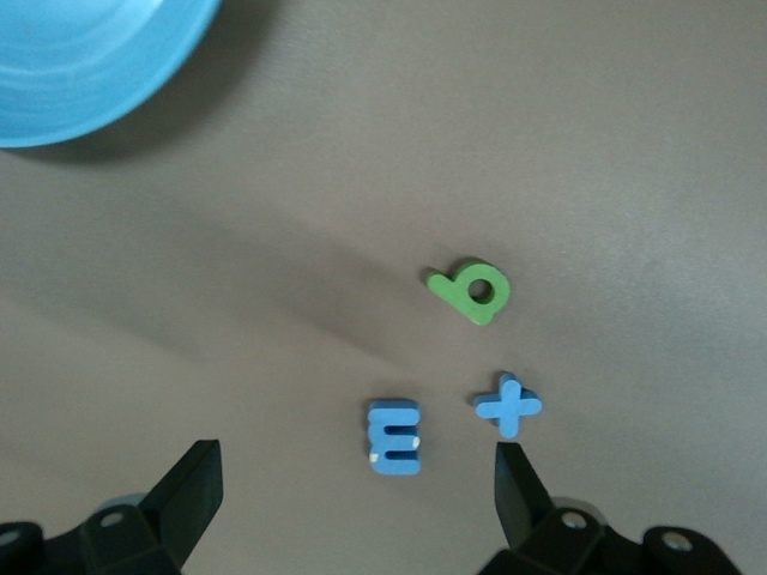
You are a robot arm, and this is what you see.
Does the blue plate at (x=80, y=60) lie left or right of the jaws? Left.
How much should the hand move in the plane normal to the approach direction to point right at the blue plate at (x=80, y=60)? Left: 10.7 cm, then up: 15.0 cm.
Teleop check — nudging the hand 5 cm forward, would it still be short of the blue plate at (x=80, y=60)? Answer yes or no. No.
